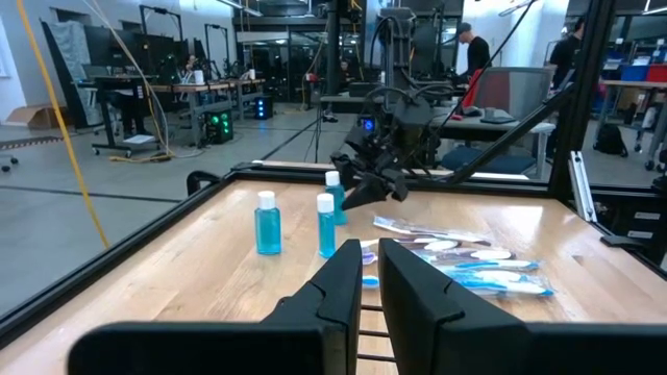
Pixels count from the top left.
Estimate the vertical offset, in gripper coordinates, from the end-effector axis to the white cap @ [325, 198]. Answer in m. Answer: down: 0.108 metres
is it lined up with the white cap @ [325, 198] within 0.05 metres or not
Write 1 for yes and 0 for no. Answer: 0
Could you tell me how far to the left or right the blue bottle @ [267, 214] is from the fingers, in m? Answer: left: 0.106 metres
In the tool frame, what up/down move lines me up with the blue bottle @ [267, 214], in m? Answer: down: 0.133 metres
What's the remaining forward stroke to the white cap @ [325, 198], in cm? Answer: 32.4 centimetres
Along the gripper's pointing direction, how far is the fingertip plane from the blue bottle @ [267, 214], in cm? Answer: 32.8 centimetres
